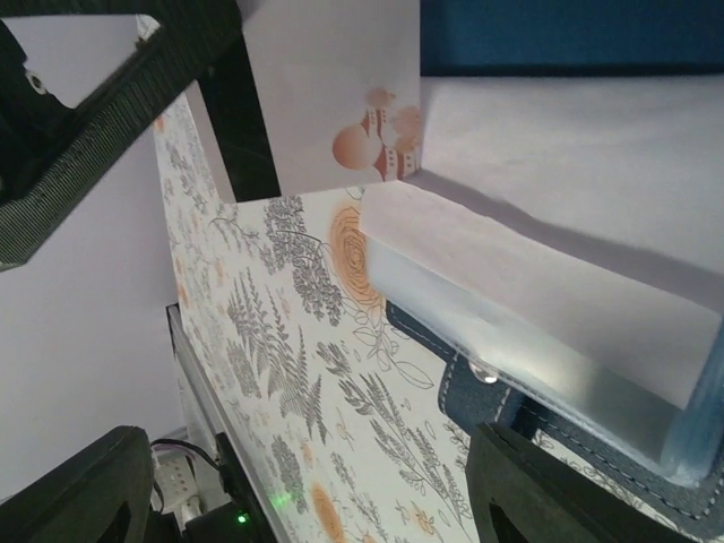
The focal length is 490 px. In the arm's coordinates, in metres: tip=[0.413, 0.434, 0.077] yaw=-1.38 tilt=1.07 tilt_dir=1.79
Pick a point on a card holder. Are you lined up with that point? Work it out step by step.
Card holder: at (477, 402)
Where the gripper would land, going straight down: (483, 378)
Offset right in the picture: about -0.001 m
Offset up in the picture: about -0.008 m
Picture right, in the arm's axes = (cos(yaw), sin(yaw)) = (cos(-1.38), sin(-1.38)) = (0.190, -0.982)
Picture up, in the arm's axes = (-sin(yaw), cos(yaw)) = (0.982, 0.190)
Move = offset right * picture right + offset up * picture up = -0.001 * (0.190, -0.982) + (-0.008) * (0.982, 0.190) = (-0.008, -0.001) m
New position = tip + move = (0.413, 0.434) + (-0.008, -0.001) = (0.405, 0.433) m
Distance to move = sqrt((-0.008)^2 + (-0.001)^2) = 0.008 m
Lined up (within 0.02 m)? 0.008 < 0.02, so yes
